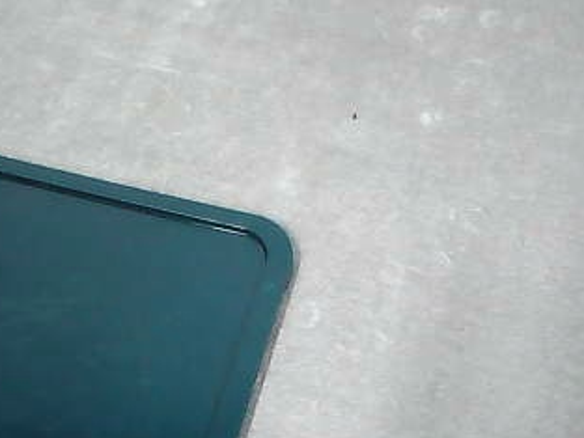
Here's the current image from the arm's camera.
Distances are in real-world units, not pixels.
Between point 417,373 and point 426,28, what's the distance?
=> 22.3cm.
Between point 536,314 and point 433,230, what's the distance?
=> 6.5cm.
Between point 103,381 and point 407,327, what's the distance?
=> 14.4cm.
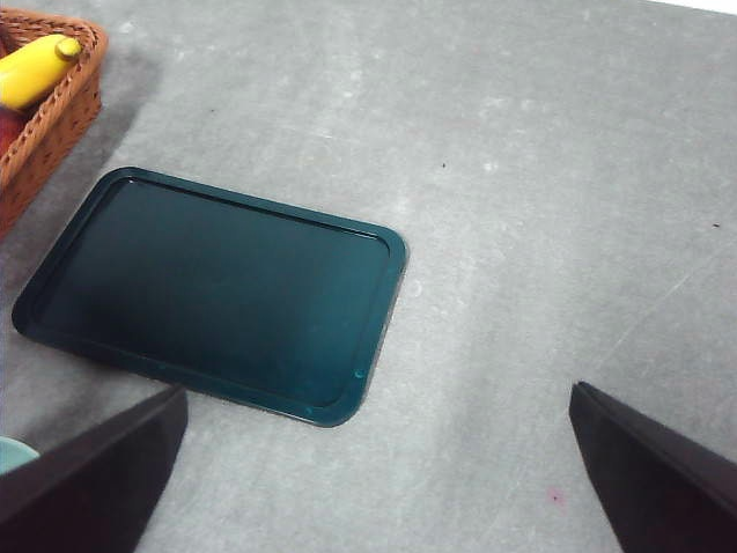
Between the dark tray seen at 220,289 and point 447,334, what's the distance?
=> 17.5cm.
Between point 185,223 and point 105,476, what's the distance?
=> 36.3cm.
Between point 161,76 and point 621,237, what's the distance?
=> 45.7cm.
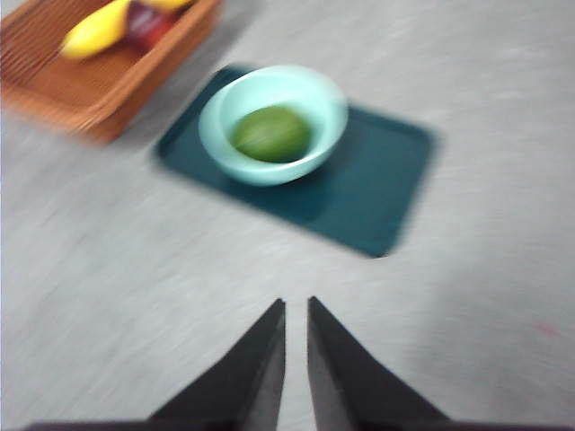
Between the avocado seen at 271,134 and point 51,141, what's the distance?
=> 25.3cm.
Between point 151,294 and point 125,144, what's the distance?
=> 17.8cm.
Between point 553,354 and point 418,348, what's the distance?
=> 10.6cm.
